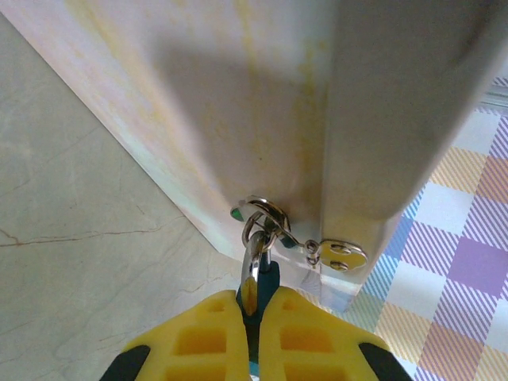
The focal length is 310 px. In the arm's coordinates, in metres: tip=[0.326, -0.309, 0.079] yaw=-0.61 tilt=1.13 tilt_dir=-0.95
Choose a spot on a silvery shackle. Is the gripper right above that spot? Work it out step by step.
Silvery shackle: pixel (254, 255)
Going straight down, the gripper lands at: (106, 240)
Gap right in the picture ~ 0.006 m
Gap up in the picture ~ 0.018 m, ignoring height (the point only appears below the landing spot because of the viewpoint)
Picture right, in the arm's axes = (cos(yaw), sin(yaw)) = (cos(-0.61), sin(-0.61)) = (0.820, -0.573)
Picture up, in the arm's axes = (-sin(yaw), cos(yaw)) = (0.573, 0.820)
Move = gap right * picture right + gap up * picture up = 0.006 * (0.820, -0.573) + 0.018 * (0.573, 0.820) = (0.015, 0.011) m
Goal = tip + move = (0.326, -0.309) + (0.015, 0.011) = (0.341, -0.298) m
Length of the move = sqrt(0.015**2 + 0.011**2) = 0.019 m
Lined up (within 0.02 m)? 0.019 < 0.02, so yes
